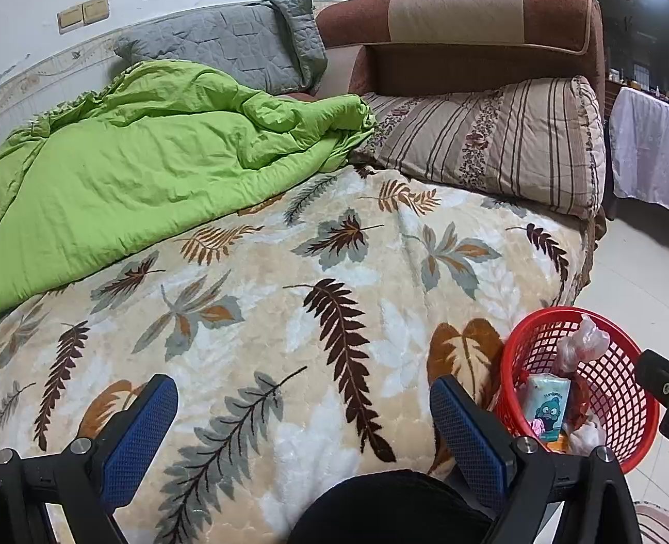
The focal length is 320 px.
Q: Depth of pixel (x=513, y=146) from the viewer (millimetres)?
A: around 516 mm
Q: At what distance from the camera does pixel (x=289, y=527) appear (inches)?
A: around 7.0 in
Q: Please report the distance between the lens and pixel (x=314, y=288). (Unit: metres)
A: around 0.391 m
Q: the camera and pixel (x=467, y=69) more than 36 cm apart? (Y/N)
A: Y
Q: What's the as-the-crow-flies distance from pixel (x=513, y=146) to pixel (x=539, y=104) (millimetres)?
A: around 134 mm
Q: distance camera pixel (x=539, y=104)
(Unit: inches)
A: around 19.3 in
